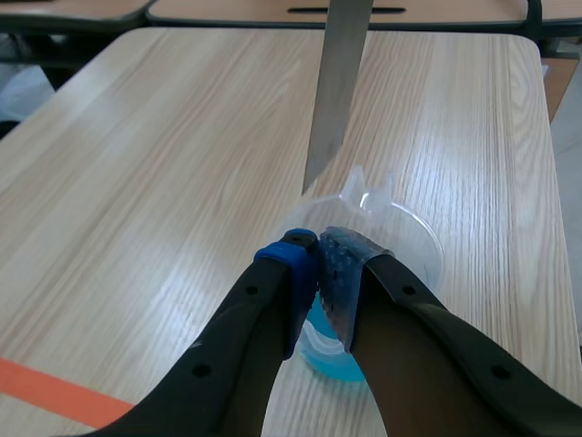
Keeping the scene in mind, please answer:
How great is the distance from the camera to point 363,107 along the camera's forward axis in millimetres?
455

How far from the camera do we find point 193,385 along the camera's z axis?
0.064 metres

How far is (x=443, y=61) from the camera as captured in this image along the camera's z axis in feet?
1.645

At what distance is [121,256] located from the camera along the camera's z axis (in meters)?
0.350

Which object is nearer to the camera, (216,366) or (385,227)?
(216,366)

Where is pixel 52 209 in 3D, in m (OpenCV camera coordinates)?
(-0.236, -0.009, 0.402)

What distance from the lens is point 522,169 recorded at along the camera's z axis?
1.202 feet

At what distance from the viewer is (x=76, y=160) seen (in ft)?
1.483

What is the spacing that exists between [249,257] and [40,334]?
170mm

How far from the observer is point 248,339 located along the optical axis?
76mm

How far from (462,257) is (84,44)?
3.598ft

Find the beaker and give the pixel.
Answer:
(403,231)

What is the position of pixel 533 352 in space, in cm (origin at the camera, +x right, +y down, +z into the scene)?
(15.4, 8.5, 25.8)

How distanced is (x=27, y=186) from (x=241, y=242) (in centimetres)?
25.9

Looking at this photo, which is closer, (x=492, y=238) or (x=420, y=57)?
(x=492, y=238)

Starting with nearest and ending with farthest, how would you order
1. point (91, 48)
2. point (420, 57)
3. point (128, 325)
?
point (128, 325) < point (420, 57) < point (91, 48)

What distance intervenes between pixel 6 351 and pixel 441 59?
53.4 cm

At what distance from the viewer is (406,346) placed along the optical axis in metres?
0.084
